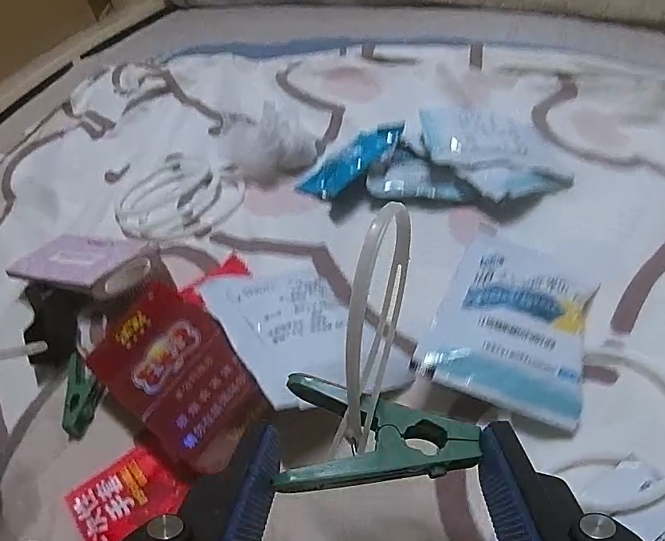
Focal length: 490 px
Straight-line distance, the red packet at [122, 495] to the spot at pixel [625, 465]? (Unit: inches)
7.8 in
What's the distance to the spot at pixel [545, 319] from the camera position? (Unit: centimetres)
18.4 cm
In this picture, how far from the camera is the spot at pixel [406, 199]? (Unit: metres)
0.293 m
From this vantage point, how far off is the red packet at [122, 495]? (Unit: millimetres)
174 mm
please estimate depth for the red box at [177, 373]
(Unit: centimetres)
19.1 cm
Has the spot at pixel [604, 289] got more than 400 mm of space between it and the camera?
no
